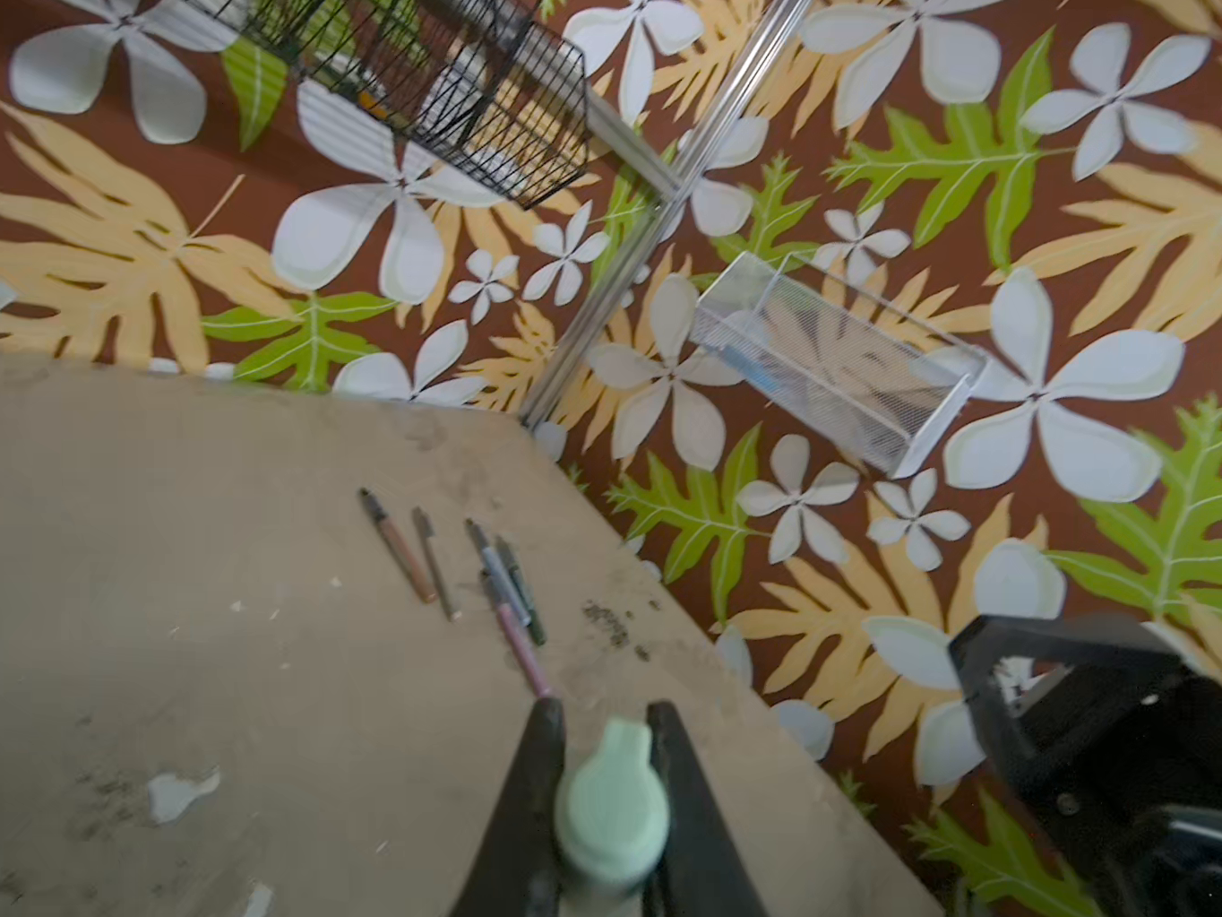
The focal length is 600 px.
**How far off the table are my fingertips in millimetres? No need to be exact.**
252 mm

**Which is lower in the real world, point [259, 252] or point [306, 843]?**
Point [306, 843]

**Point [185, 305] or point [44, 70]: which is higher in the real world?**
Point [44, 70]

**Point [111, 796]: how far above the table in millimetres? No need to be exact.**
0 mm

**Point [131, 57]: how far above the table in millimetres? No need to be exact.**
207 mm

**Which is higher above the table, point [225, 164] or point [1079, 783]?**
Point [1079, 783]

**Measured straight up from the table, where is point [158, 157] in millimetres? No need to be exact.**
152 mm

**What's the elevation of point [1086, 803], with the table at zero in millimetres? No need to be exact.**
260 mm

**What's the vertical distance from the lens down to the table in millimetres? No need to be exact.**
316 mm

